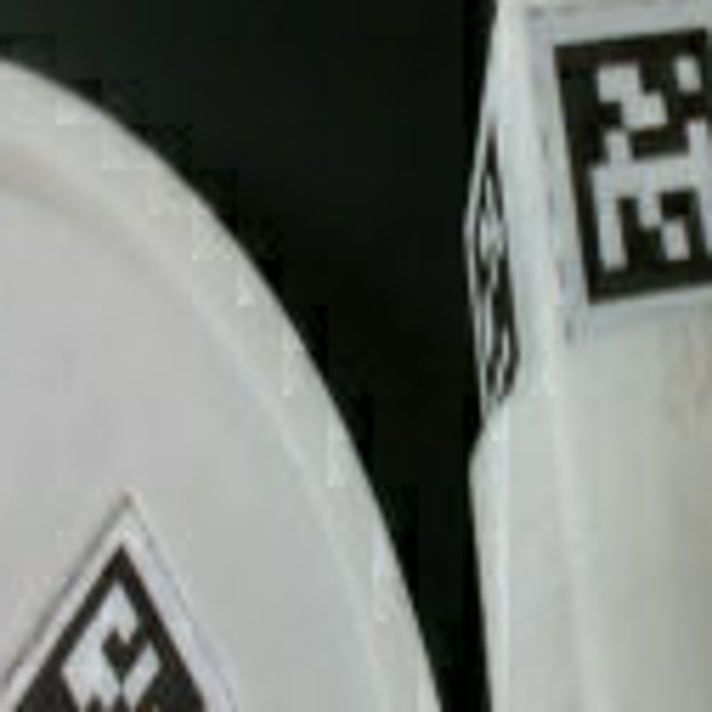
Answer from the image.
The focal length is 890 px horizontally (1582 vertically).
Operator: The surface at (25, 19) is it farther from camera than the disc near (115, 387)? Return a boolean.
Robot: true
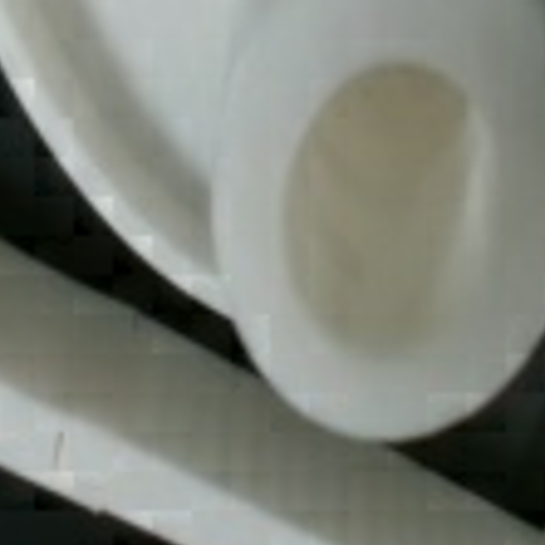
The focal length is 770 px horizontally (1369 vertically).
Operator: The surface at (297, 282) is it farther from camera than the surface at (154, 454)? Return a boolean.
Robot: false
